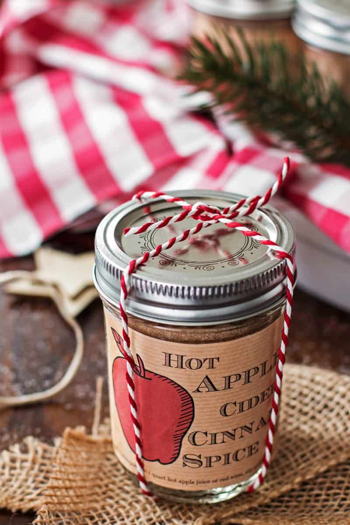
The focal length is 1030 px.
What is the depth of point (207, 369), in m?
0.39
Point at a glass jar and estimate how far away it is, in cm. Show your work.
Position in the image: (195, 345)
Endpoints: (191, 192), (197, 501)
Apparent size = sqrt((197 - 191)^2 + (501 - 192)^2) = 309 px
Real size ≈ 11.8 cm
Distance = focal length * real size / apparent size = 1030 * 11.8 / 309 = 39.3 cm
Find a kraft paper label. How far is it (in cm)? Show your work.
Position in the image: (194, 406)
Endpoints: (110, 404), (270, 407)
Apparent size = sqrt((270 - 110)^2 + (407 - 404)^2) = 160 px
Real size ≈ 6.2 cm
Distance = focal length * real size / apparent size = 1030 * 6.2 / 160 = 39.9 cm
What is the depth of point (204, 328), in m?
0.38
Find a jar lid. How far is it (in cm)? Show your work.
Position in the image: (194, 264)
Endpoints: (96, 259), (285, 267)
Apparent size = sqrt((285 - 96)^2 + (267 - 259)^2) = 189 px
Real size ≈ 7.0 cm
Distance = focal length * real size / apparent size = 1030 * 7.0 / 189 = 38.1 cm
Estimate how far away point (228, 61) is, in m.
0.52
